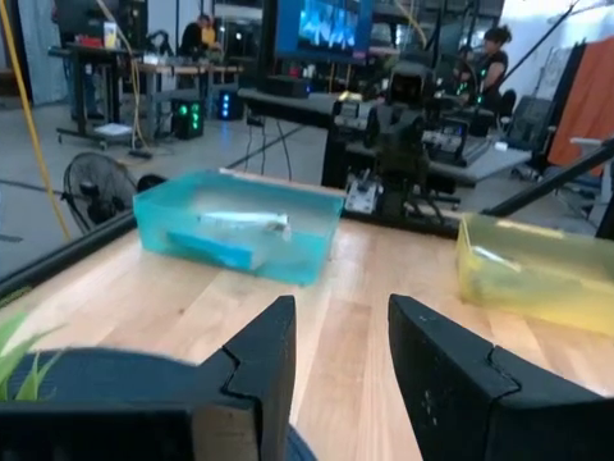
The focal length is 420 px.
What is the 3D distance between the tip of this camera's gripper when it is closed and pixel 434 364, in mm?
36

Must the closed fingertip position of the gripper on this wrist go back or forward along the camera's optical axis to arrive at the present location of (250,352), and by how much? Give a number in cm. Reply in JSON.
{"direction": "back", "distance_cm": 3.8}

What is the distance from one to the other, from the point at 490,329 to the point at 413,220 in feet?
0.965

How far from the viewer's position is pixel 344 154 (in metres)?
1.119

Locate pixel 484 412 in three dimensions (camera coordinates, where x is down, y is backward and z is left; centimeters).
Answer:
(2.7, -6.1, -2.6)

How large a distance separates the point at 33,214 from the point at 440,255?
2604 mm

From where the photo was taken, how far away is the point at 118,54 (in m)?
3.652

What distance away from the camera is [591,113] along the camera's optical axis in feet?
11.210

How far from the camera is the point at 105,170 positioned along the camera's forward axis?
184.2cm

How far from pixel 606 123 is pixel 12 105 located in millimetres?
5929

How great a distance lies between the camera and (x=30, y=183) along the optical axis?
2.812 m

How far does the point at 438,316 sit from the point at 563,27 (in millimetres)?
4716

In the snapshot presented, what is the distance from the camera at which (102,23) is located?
12.096 feet

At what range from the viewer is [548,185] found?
26.19 inches

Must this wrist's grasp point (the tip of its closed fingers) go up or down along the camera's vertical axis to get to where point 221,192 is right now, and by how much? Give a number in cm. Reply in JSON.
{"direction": "up", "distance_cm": 8.4}

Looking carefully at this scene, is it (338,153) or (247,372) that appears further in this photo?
(338,153)

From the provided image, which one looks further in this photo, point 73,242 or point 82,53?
point 82,53

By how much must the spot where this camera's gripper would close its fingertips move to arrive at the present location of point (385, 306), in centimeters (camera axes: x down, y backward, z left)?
(7.0, -38.1, -8.4)

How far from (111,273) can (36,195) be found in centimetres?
277.7

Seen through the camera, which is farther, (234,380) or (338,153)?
(338,153)

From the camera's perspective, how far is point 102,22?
368.7 cm

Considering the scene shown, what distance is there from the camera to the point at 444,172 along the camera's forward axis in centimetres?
97.1

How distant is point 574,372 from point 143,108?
4049 mm

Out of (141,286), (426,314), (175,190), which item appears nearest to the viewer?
(426,314)

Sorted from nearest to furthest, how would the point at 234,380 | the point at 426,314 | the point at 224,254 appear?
the point at 234,380 → the point at 426,314 → the point at 224,254

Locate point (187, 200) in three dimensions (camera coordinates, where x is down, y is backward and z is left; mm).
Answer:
(-48, -658, 191)

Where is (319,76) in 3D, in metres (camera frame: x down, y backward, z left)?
(-0.481, -1.296, -0.037)
